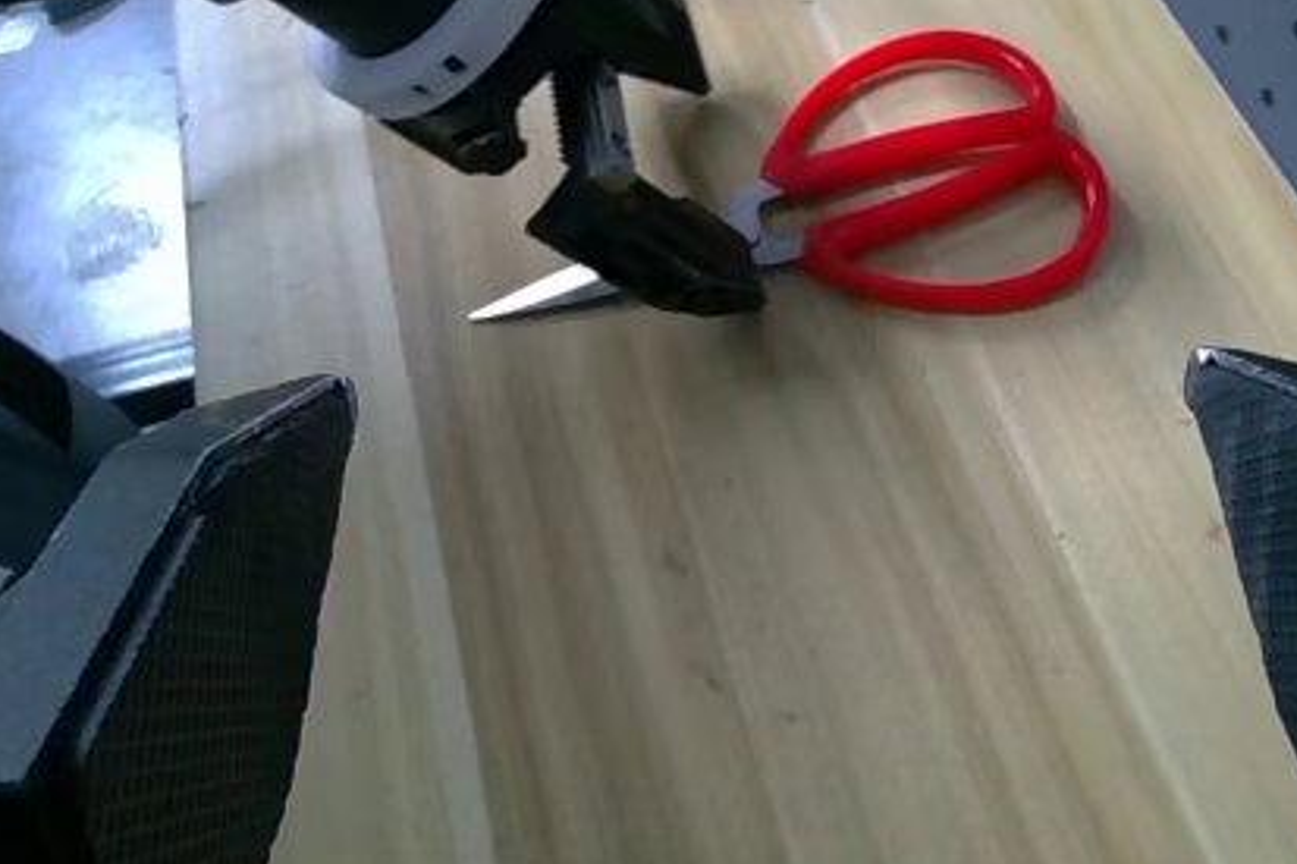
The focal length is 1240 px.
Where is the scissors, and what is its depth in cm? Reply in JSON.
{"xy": [1003, 152], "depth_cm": 33.1}
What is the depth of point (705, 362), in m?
0.313
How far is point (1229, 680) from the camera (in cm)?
25.9
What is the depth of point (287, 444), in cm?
8.7
